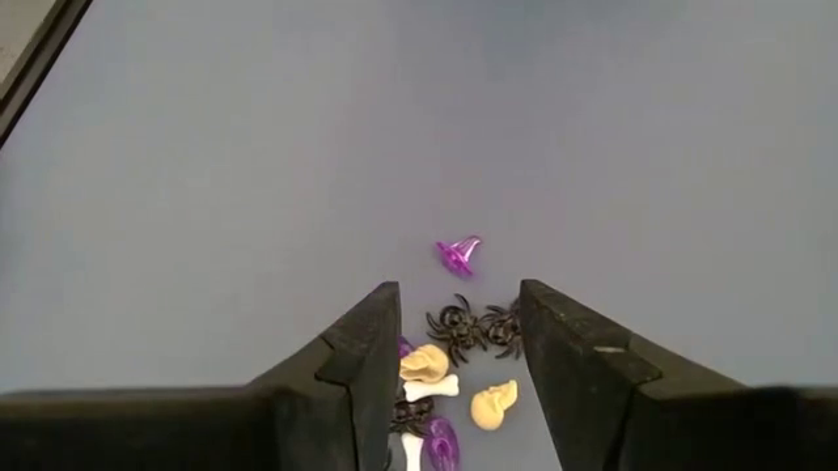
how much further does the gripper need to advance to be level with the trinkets approx. 2.3 inches
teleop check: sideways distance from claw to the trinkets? 0.2 inches to the left
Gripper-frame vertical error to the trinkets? 3.0 inches down
